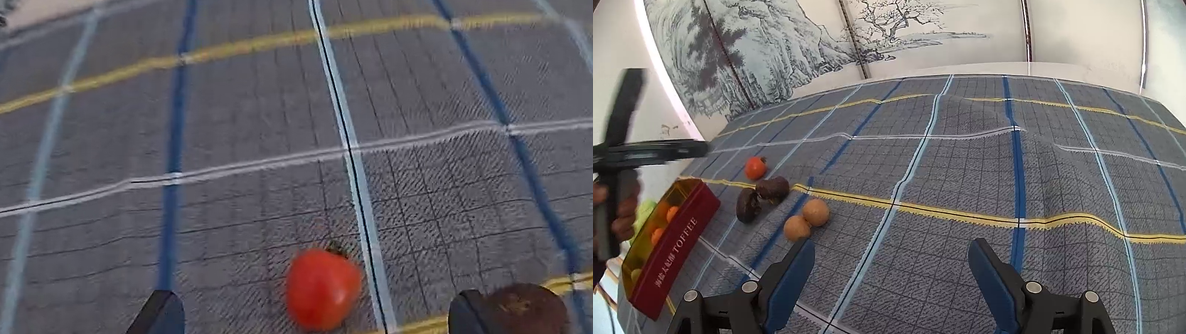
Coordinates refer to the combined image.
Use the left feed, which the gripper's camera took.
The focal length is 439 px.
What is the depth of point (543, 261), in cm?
20.0
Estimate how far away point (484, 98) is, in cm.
26.8
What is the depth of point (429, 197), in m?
0.228
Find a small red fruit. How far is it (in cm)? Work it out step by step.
Pixel: (321, 289)
Edges: (284, 290), (361, 290)
Size in the image = 361 − 284 = 77 px
Actual size ≈ 3.3 cm
Distance from the camera = focal length × actual size / size in the image = 439 × 3.3 / 77 = 18.8 cm
